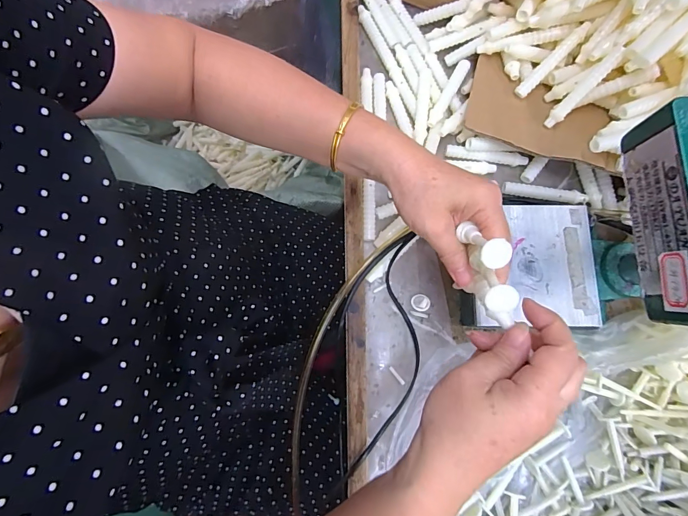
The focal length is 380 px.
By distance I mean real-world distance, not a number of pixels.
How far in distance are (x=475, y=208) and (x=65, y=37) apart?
0.878 ft

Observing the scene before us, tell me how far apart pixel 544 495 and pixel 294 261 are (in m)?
0.36

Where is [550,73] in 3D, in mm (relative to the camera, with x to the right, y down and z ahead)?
(228, -205, 395)

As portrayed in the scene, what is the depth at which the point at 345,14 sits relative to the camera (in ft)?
1.42

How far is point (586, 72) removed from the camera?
1.229ft

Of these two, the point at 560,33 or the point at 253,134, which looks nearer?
the point at 253,134

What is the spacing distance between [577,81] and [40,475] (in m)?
0.52

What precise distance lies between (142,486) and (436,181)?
343 millimetres

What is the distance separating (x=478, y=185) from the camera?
0.25m

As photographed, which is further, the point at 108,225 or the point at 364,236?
the point at 364,236

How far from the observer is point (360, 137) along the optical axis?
10.93 inches

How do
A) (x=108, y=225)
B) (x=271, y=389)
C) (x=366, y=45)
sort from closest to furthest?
(x=108, y=225), (x=271, y=389), (x=366, y=45)

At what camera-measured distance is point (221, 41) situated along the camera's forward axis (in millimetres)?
299

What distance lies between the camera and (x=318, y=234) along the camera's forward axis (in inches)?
20.51

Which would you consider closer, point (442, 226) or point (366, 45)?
point (442, 226)

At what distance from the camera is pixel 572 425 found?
38.0cm

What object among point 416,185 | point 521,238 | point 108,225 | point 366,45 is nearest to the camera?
point 108,225

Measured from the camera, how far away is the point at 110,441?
0.20 m

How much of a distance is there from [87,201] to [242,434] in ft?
1.09

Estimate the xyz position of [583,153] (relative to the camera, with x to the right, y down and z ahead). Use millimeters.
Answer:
(252, -111, 382)

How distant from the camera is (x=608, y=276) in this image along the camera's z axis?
1.234ft

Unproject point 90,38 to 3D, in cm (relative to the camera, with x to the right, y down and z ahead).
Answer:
(-15.4, -13.4, 22.3)

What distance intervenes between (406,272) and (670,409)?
0.28 m
